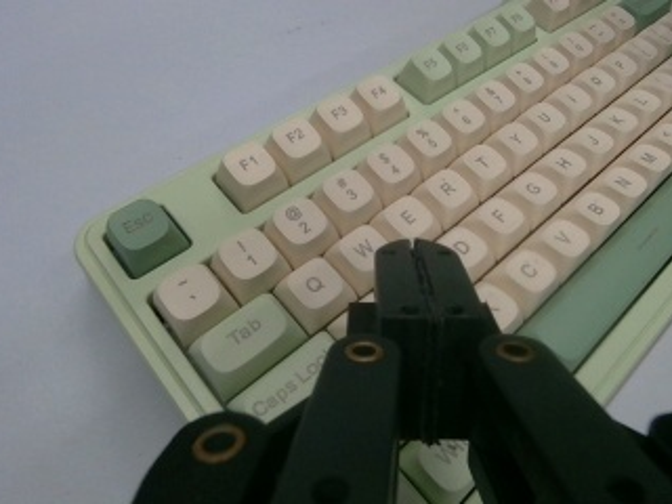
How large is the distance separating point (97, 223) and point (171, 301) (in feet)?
0.136

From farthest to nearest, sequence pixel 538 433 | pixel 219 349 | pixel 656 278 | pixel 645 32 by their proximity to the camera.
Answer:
1. pixel 645 32
2. pixel 656 278
3. pixel 219 349
4. pixel 538 433

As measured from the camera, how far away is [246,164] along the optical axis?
148 millimetres

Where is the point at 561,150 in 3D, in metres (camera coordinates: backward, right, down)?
(-0.164, 0.084, -0.038)

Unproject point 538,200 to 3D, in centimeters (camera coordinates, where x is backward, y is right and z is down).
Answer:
(-14.9, 6.8, -1.7)

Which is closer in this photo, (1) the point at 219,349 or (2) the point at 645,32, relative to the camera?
(1) the point at 219,349

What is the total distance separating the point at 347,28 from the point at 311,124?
0.129m

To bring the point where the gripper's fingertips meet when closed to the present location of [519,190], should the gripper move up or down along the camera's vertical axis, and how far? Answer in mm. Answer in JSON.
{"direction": "up", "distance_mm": 29}

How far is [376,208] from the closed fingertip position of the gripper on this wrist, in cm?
4.2

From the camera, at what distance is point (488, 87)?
0.176 metres

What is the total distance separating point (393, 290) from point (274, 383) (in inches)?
2.08

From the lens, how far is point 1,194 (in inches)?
7.56

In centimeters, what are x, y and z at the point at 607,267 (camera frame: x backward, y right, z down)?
(-13.7, 8.5, 0.5)

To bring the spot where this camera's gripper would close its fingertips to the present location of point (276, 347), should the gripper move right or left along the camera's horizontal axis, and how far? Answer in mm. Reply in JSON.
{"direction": "left", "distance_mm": 32}

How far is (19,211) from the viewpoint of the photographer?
187 mm

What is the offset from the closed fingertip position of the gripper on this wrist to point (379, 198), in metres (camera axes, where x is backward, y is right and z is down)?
(-0.037, -0.002, -0.025)

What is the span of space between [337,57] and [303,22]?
39 millimetres

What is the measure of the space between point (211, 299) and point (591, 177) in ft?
0.457

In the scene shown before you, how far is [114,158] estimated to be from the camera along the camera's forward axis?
0.668 ft

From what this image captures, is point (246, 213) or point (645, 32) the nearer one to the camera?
point (246, 213)

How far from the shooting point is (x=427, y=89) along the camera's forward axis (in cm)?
17.7

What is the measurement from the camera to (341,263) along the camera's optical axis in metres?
0.136

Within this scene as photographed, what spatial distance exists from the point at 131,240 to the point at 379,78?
10.5 cm

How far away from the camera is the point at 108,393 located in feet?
0.479

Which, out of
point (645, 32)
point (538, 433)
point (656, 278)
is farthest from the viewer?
point (645, 32)

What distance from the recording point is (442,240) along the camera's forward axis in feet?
0.468

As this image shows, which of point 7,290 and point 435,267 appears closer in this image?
point 435,267
